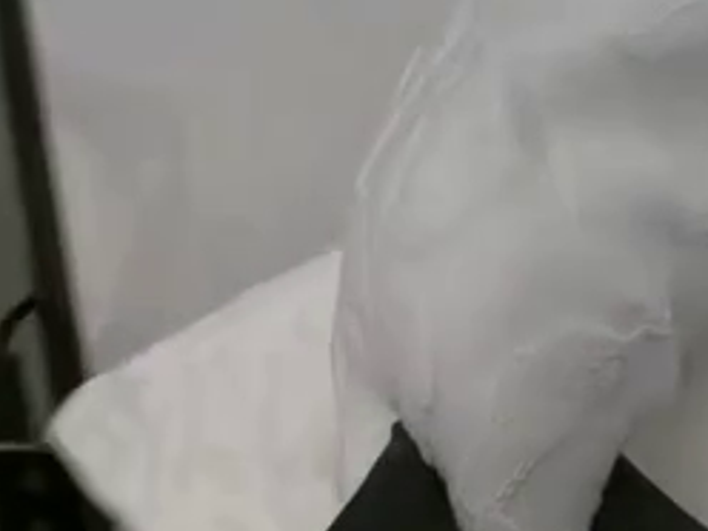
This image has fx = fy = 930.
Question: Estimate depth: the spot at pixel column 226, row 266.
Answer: 33 cm

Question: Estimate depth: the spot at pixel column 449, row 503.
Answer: 8 cm

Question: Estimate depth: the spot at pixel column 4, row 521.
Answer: 30 cm

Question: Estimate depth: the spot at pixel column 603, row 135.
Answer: 9 cm

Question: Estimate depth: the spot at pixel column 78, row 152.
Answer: 39 cm

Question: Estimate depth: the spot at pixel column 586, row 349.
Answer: 8 cm

